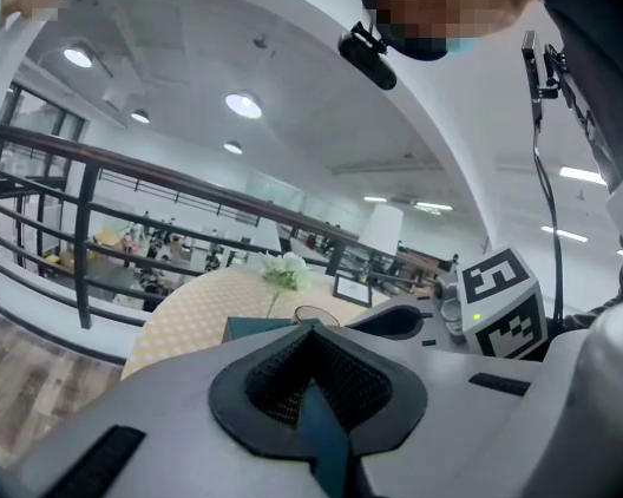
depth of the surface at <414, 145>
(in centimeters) It's roughly 276.9 cm from the lens.
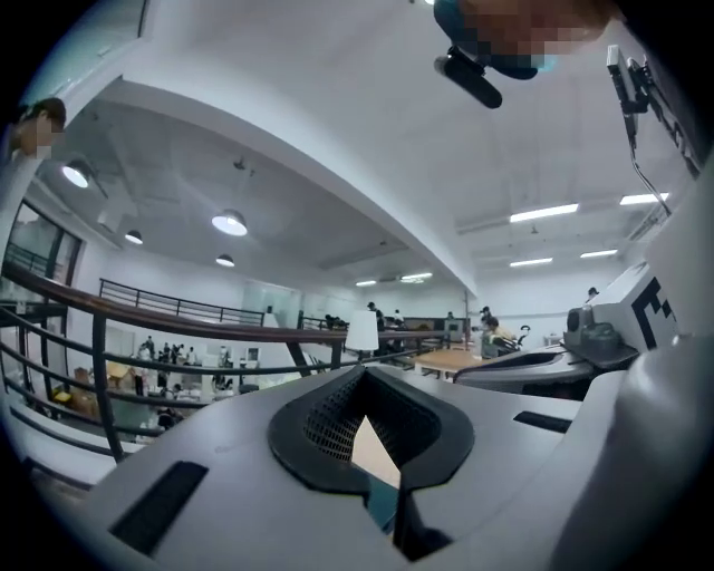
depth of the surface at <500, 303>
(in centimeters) It's roughly 439.7 cm from the lens.
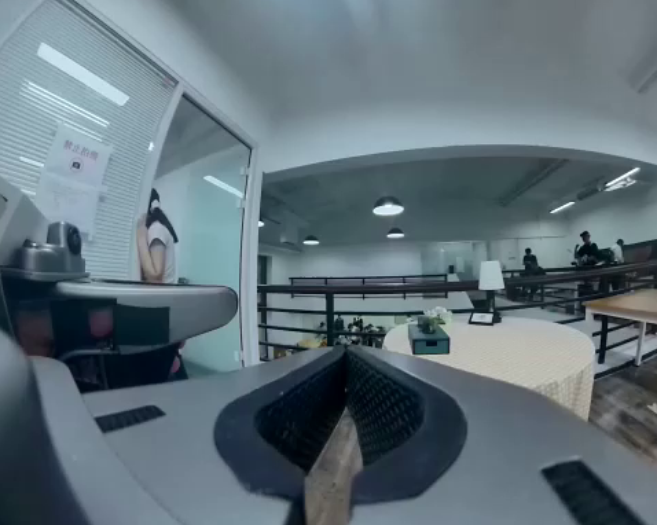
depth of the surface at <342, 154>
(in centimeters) It's roughly 168.0 cm from the lens.
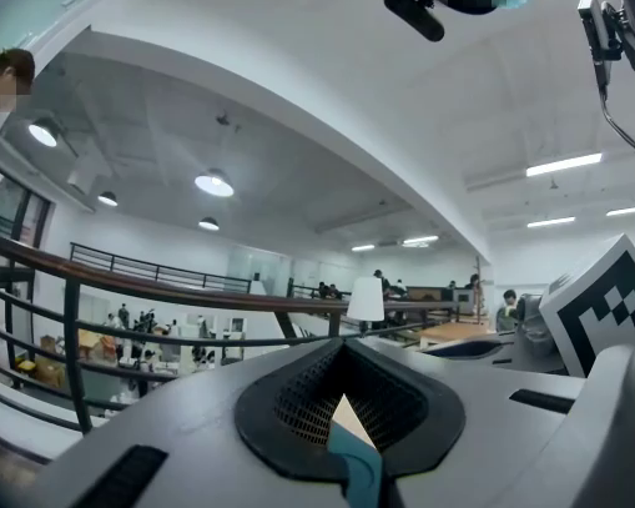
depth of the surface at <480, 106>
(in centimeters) It's roughly 156.8 cm from the lens.
